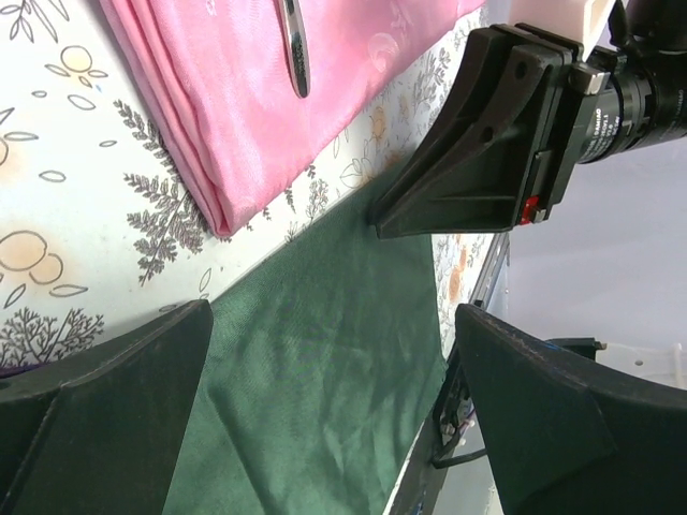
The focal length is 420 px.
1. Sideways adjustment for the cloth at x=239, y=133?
3.2 cm to the left, roughly.
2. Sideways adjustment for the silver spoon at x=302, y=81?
1.4 cm to the left, roughly.
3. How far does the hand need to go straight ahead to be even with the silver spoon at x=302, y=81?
The silver spoon at x=302, y=81 is 10.1 cm ahead.
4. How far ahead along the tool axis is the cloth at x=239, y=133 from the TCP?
4.7 cm.
